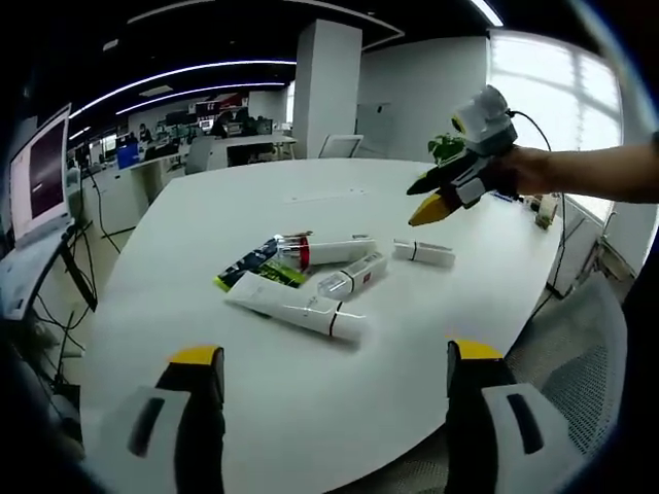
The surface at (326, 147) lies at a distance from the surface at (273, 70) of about 5774 mm.
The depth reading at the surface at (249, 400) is 163 mm.
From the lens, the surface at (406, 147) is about 2885 mm away.
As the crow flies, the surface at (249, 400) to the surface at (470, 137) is 375 mm.
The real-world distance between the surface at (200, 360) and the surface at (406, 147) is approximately 3391 mm.
